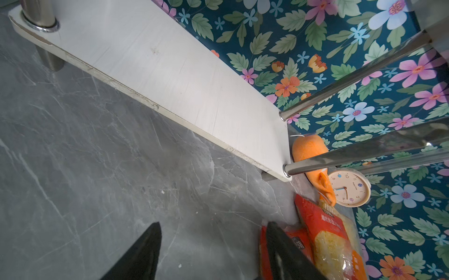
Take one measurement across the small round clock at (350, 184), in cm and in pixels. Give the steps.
Actual span ≈ 12.8 cm
Opposite edges: (345, 168), (357, 206)
Span in the image = √((357 - 345)² + (206 - 168)²) = 40 px
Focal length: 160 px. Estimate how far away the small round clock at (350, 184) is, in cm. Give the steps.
Depth = focal length × actual span / span in the image = 160 × 12.8 / 40 = 51.2 cm
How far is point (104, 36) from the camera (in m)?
0.218
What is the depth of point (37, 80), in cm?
21.1
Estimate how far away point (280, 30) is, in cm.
42.7
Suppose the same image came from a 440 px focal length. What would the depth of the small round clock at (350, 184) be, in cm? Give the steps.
Depth = focal length × actual span / span in the image = 440 × 12.8 / 40 = 140.8 cm
